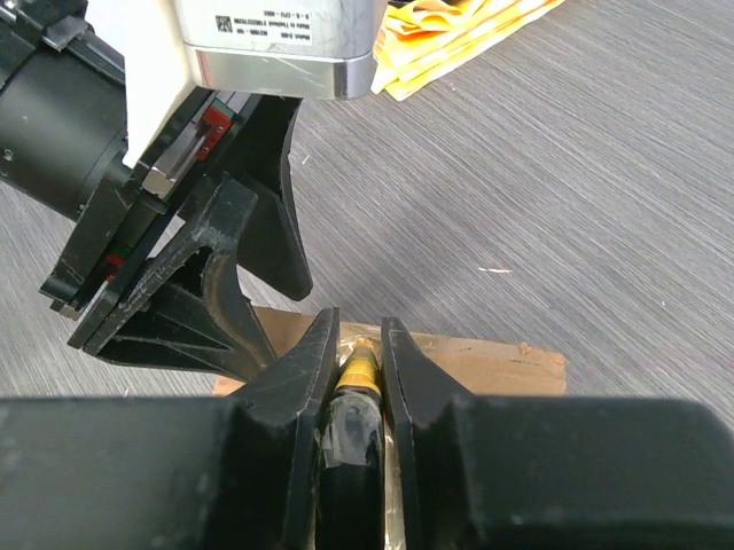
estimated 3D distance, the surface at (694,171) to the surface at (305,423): 0.380 meters
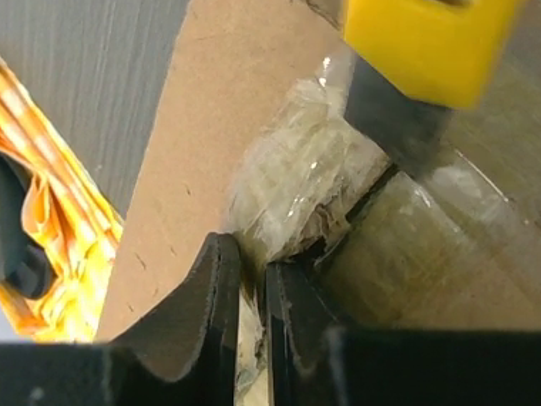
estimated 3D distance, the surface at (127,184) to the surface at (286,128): 0.298 meters
